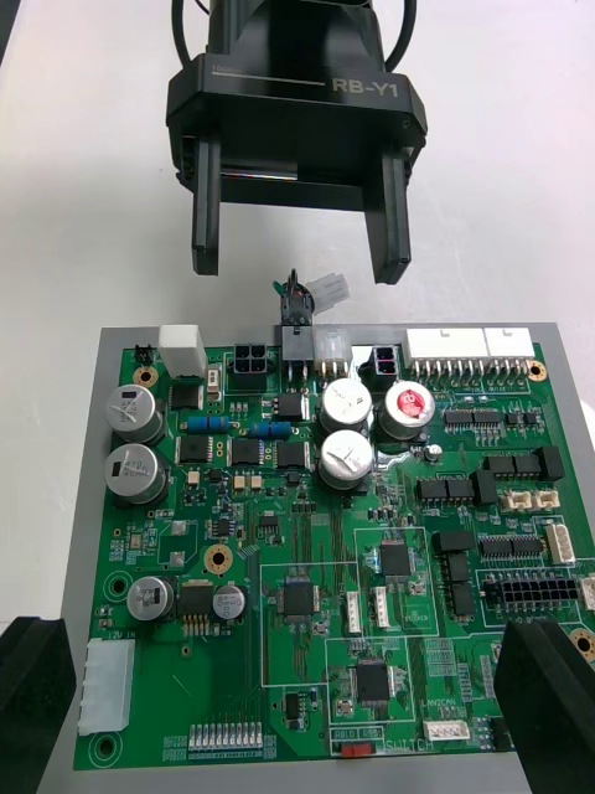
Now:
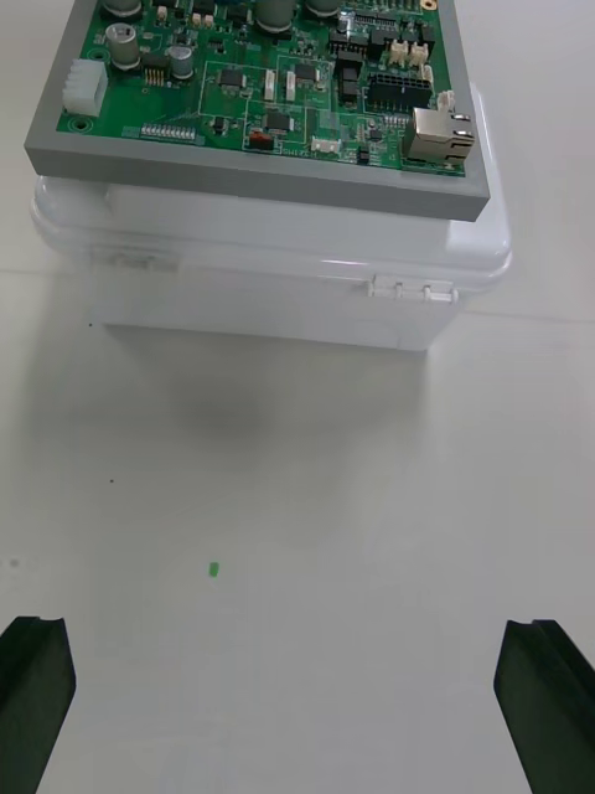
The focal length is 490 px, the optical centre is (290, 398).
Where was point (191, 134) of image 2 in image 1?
[257, 737]
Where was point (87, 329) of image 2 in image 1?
hidden
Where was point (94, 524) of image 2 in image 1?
out of view
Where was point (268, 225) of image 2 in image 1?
hidden
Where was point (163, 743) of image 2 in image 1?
out of view
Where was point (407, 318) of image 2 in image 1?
hidden
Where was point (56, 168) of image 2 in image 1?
out of view
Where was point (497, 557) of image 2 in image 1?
out of view
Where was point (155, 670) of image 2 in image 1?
out of view
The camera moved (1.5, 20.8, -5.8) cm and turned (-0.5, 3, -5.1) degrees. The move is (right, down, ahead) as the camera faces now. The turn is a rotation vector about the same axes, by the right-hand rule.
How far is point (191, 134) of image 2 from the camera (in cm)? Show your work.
In image 1: (257, 737)
Lens distortion: small
Corrected for the turn = (257, 737) rotated by (0.5, -3, 5.1) degrees = (202, 727)
Parallax in y = 727 - 134 = 593 px
Pixels from centre = 727 - 398 = 329 px
Depth = (focal length * move down - pixels from centre * move ahead) / parallax = (490 * 20.8 - 329 * (-5.8)) / 593 = (10192 - (-1908.2)) / 593 = 12100.2 / 593 = 20.4 cm
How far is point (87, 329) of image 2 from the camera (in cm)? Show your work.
In image 1: hidden, so can't triangulate
Depth by eye ~ 33.4 cm
